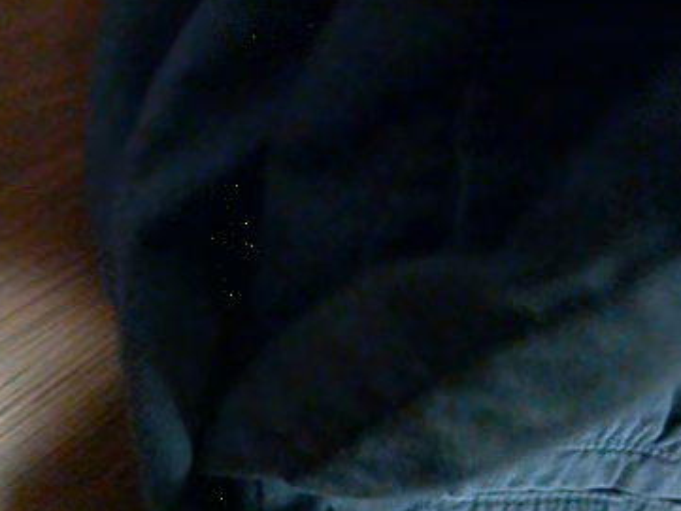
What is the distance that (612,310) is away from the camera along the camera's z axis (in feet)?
0.48

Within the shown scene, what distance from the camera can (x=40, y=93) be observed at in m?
0.06

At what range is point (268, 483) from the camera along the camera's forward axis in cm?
8.4

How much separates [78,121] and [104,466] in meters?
0.05

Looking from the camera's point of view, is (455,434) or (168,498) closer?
(168,498)

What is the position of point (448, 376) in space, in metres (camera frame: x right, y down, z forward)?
(0.020, 0.023, 0.119)

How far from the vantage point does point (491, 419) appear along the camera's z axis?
0.444 ft

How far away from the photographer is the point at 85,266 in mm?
74

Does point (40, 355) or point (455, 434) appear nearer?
point (40, 355)

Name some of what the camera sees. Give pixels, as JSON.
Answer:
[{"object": "cloth", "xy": [480, 266]}]

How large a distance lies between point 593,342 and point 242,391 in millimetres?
89

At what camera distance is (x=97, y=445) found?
0.284 feet

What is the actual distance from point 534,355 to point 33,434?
3.96 inches

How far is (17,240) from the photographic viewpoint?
0.07 meters

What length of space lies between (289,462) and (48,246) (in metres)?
0.05

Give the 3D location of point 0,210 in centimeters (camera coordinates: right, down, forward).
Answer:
(-3.8, -0.5, 6.6)

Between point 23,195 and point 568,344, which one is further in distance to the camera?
point 568,344

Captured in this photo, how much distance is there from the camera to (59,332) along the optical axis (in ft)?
0.25
